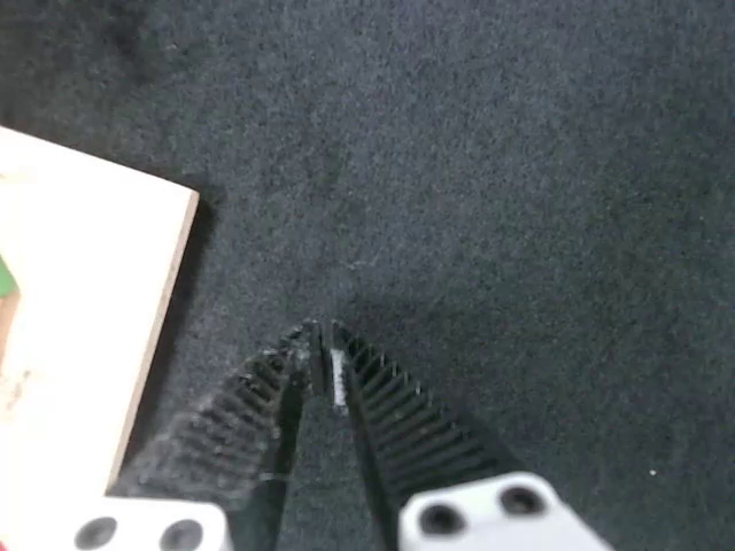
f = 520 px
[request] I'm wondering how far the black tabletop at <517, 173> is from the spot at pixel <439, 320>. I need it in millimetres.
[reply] 44 mm or so.
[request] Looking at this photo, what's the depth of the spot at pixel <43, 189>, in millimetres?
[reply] Close to 123 mm.
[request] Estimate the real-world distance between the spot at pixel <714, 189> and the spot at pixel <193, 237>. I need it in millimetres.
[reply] Roughly 140 mm in a straight line.
